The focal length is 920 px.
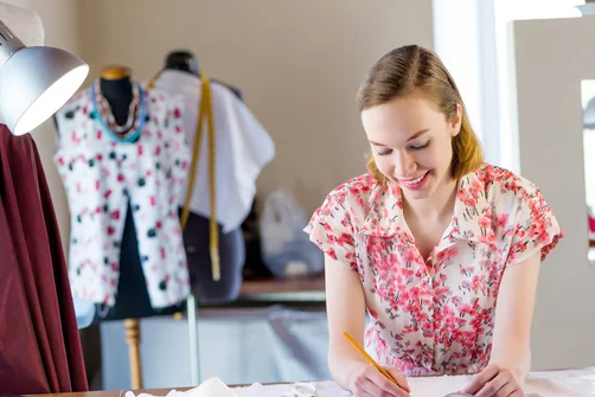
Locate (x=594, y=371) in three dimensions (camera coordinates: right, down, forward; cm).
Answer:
(52, 30, 161)

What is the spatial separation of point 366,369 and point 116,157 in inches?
82.8

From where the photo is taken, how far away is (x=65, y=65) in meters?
1.31

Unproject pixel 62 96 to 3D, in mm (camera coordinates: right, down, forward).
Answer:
(-353, -153, 1392)

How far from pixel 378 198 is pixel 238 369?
2.60m

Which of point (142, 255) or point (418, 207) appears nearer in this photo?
point (418, 207)

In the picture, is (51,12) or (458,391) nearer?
(458,391)

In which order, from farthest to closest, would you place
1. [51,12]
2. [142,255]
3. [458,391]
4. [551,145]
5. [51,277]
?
[51,12] > [142,255] > [551,145] > [51,277] > [458,391]

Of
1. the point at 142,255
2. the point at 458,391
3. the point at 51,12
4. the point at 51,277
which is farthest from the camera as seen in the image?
the point at 51,12

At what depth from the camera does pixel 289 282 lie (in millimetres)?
4345

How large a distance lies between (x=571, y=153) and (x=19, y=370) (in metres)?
1.60

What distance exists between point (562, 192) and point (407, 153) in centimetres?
112

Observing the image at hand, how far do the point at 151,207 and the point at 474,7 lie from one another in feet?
4.76

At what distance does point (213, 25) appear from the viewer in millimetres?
4937

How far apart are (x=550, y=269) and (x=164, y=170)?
5.04 ft

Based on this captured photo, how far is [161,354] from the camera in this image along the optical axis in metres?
4.30

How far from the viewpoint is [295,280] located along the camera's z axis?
14.3ft

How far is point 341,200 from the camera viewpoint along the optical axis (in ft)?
5.86

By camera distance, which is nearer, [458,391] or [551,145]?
[458,391]

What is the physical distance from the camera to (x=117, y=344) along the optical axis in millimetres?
4347

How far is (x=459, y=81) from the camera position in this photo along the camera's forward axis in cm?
400

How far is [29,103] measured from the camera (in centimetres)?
128

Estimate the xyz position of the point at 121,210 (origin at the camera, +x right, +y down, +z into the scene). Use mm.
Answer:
(-650, 44, 3417)
